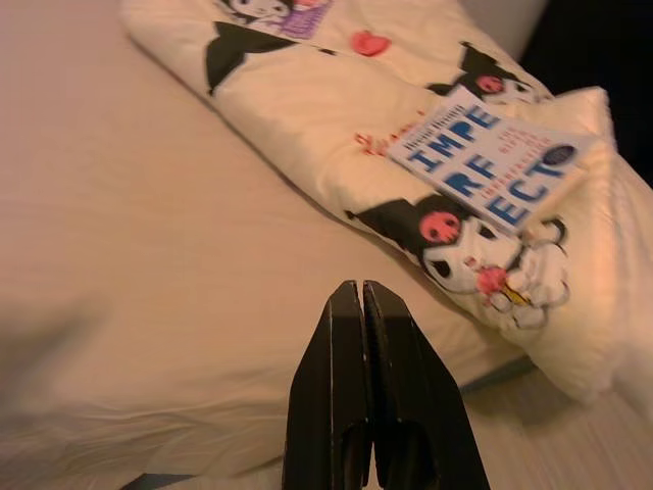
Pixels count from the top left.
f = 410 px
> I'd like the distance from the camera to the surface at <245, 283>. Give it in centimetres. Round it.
44 cm.
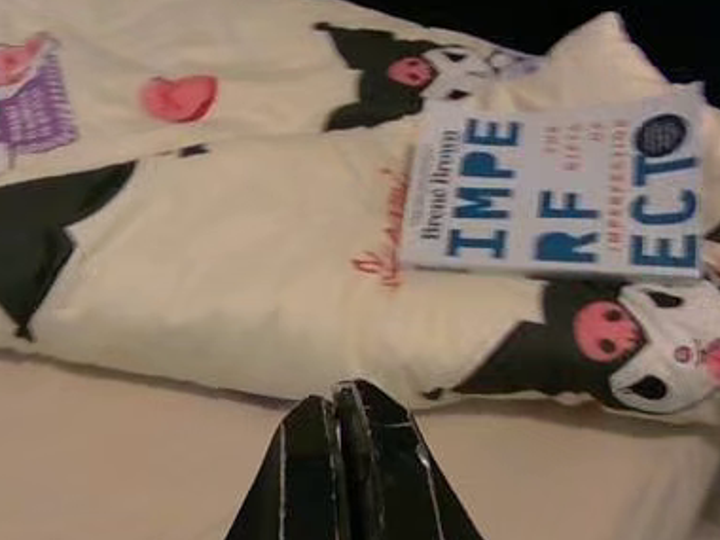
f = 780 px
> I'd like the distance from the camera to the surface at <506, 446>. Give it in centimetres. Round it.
50 cm.
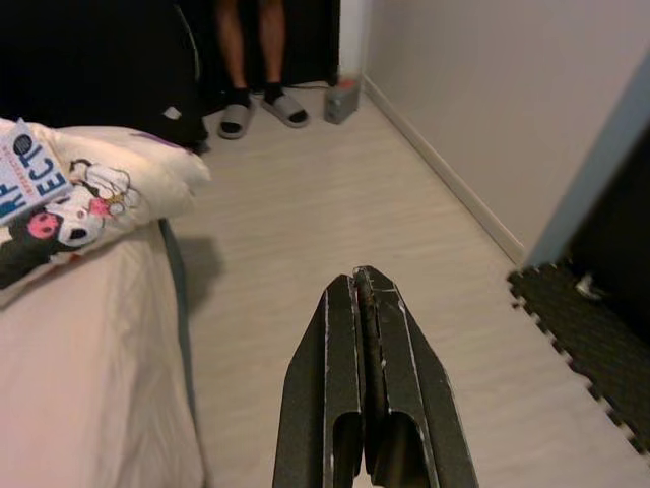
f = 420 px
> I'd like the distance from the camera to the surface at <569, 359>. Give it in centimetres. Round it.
92 cm.
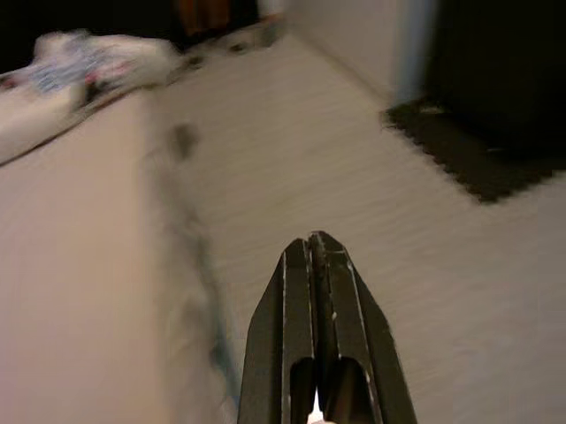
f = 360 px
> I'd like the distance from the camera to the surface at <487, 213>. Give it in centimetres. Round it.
105 cm.
